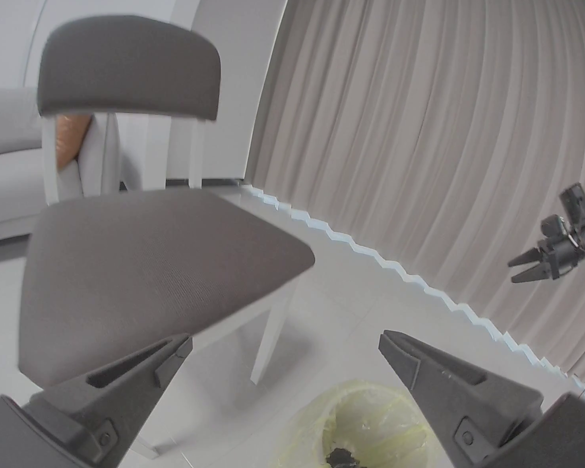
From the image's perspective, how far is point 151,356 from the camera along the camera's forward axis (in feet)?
0.203

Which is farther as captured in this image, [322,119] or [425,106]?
[322,119]

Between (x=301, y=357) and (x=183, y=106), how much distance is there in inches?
30.22

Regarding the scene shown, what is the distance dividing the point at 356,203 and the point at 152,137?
54.50 inches

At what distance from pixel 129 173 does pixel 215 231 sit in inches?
47.42

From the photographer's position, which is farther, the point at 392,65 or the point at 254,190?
the point at 254,190

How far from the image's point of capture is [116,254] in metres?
0.186

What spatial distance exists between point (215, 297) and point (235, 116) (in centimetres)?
206.4

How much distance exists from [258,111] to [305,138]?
2.272ft

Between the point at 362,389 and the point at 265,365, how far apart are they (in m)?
0.245

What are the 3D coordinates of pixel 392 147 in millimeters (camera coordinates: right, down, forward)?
(673, -579, 1245)

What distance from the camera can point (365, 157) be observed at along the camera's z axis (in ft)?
4.559

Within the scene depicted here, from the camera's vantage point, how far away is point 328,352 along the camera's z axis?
646 millimetres

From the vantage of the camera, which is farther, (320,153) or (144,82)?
(320,153)

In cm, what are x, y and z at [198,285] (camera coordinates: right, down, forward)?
(-9.5, 5.2, 19.1)

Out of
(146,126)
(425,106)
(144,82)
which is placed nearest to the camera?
(144,82)

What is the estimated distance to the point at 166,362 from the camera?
66 millimetres

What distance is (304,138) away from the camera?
1687 millimetres

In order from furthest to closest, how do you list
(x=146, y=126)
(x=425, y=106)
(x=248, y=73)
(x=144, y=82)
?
(x=248, y=73) → (x=425, y=106) → (x=146, y=126) → (x=144, y=82)

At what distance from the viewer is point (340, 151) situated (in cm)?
152.3

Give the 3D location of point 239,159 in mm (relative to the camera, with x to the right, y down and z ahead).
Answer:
(-564, -794, 2075)

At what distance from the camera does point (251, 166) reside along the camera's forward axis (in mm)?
2138

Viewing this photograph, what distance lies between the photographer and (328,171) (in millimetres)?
1592
